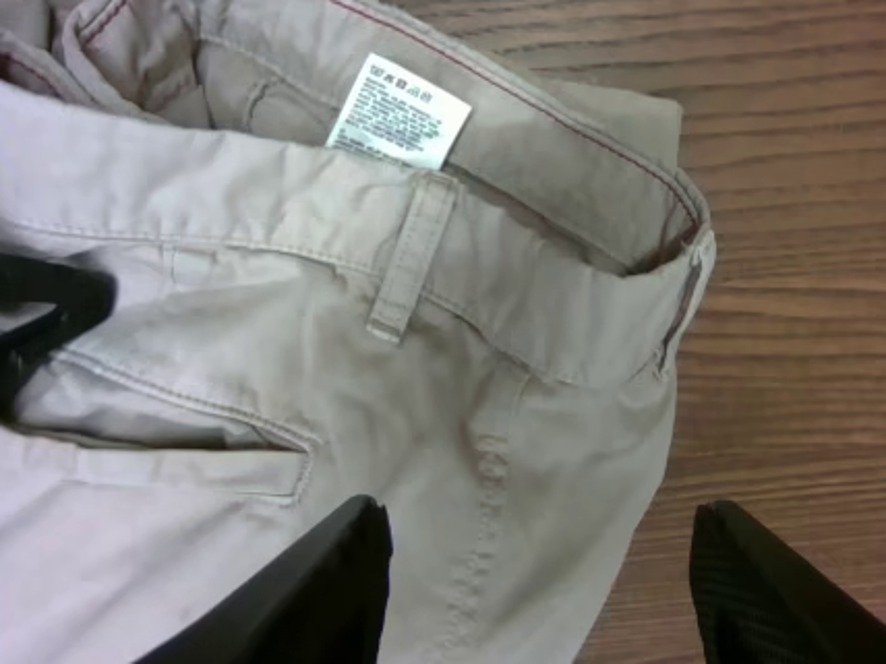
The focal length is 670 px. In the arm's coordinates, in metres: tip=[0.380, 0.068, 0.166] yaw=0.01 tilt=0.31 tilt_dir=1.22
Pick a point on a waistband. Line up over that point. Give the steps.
Waistband: at (501, 274)
Where the gripper would land: (495, 331)
Offset right in the image ≈ 0.002 m
Offset up in the image ≈ 0.020 m
Image right, in the arm's axes = (cos(yaw), sin(yaw)) = (cos(0.01), sin(0.01)) = (1.000, 0.010)
Image up, in the arm's axes = (-sin(yaw), cos(yaw)) = (-0.010, 1.000)
Move = offset right · image right + offset up · image up = 0.002 · (1.000, 0.010) + 0.020 · (-0.010, 1.000) = (0.002, 0.020) m
Goal = tip + move = (0.380, 0.068) + (0.002, 0.020) = (0.382, 0.088) m
Distance to move = √(0.002² + 0.020²) = 0.02010 m
Lined up already (within 0.02 m)? 0.02010 ≥ 0.02, so no
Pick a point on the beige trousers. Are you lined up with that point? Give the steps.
Beige trousers: at (297, 396)
Where the gripper would land: (495, 331)
Offset right in the image ≈ -0.066 m
Offset up in the image ≈ -0.019 m
Image right, in the arm's axes = (cos(yaw), sin(yaw)) = (cos(0.01), sin(0.01)) = (1.000, 0.010)
Image up, in the arm's axes = (-sin(yaw), cos(yaw)) = (-0.010, 1.000)
Move = offset right · image right + offset up · image up = -0.066 · (1.000, 0.010) + (-0.019) · (-0.010, 1.000) = (-0.066, -0.020) m
Goal = tip + move = (0.380, 0.068) + (-0.066, -0.020) = (0.314, 0.048) m
Distance to move = √((-0.066)² + (-0.020)²) = 0.069 m
Lined up (within 0.02 m)? 0.069 ≥ 0.02, so no
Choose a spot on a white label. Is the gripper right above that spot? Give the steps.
White label: at (400, 116)
Where the gripper would land: (495, 331)
Offset right in the image ≈ -0.032 m
Offset up in the image ≈ 0.073 m
Image right, in the arm's axes = (cos(yaw), sin(yaw)) = (cos(0.01), sin(0.01)) = (1.000, 0.010)
Image up, in the arm's axes = (-sin(yaw), cos(yaw)) = (-0.010, 1.000)
Move = offset right · image right + offset up · image up = -0.032 · (1.000, 0.010) + 0.073 · (-0.010, 1.000) = (-0.033, 0.073) m
Goal = tip + move = (0.380, 0.068) + (-0.033, 0.073) = (0.347, 0.141) m
Distance to move = √((-0.033)² + 0.073²) = 0.080 m
Lined up (within 0.02 m)? 0.080 ≥ 0.02, so no
